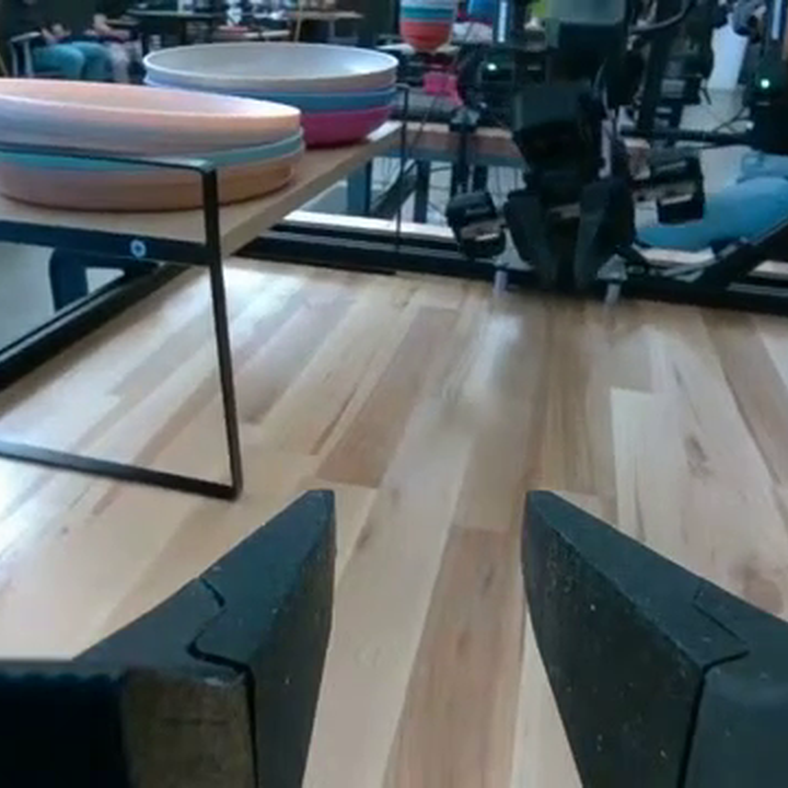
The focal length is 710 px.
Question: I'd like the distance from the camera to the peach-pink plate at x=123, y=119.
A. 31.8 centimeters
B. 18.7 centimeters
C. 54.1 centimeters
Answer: A

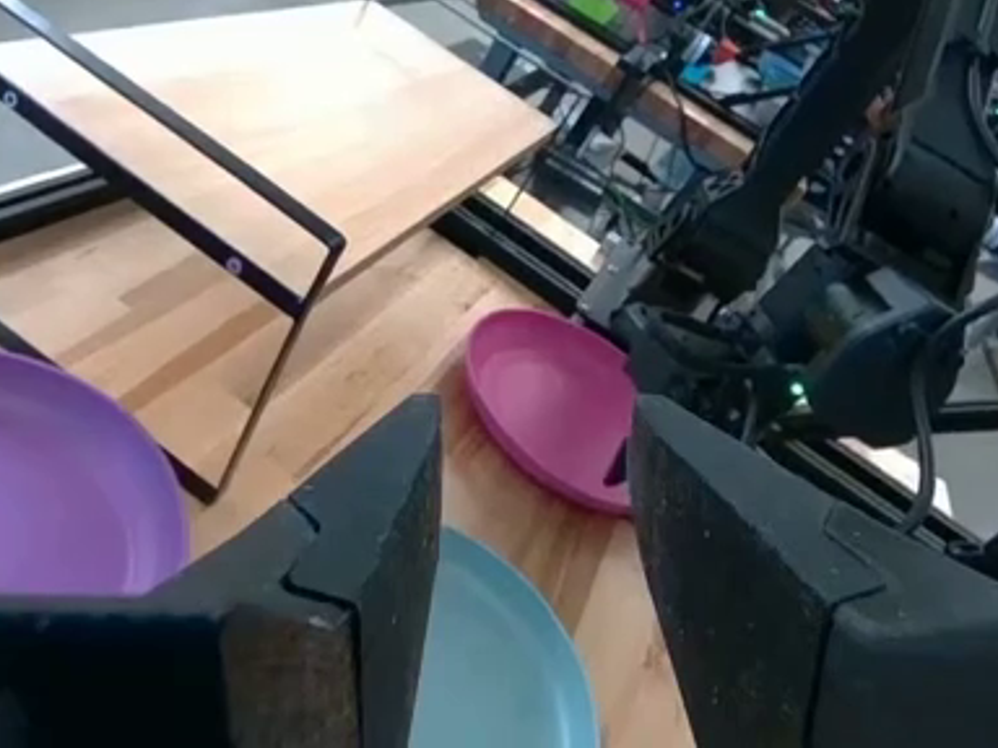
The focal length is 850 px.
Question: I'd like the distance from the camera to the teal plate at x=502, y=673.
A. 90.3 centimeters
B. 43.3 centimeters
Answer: B

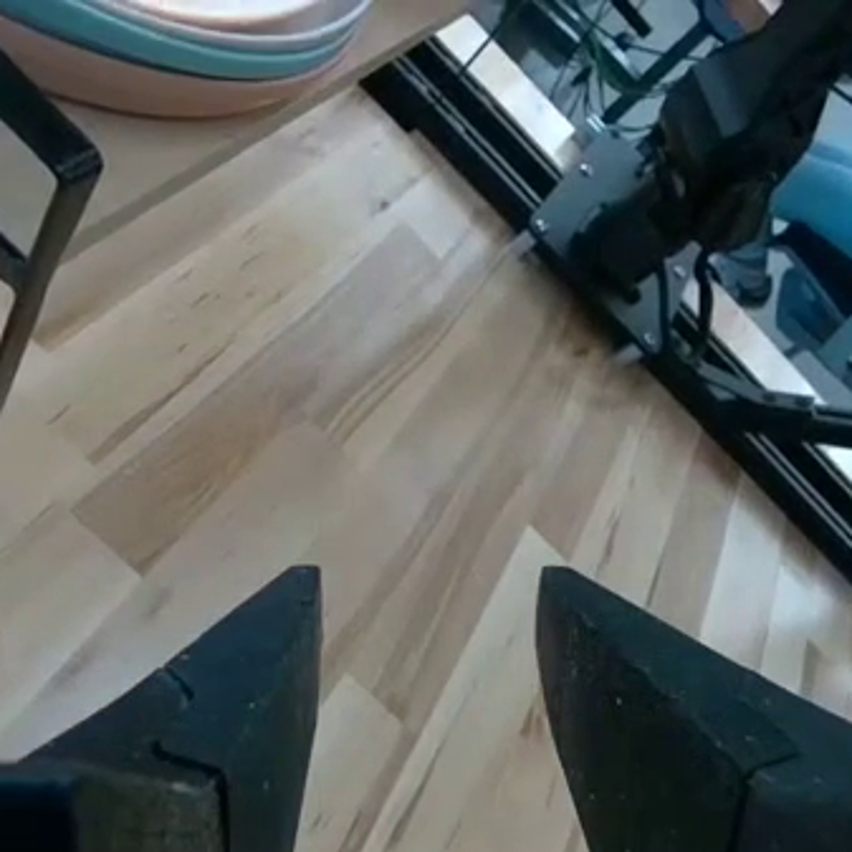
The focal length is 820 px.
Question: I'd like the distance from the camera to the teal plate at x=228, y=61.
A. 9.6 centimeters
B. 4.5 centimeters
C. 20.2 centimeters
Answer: C

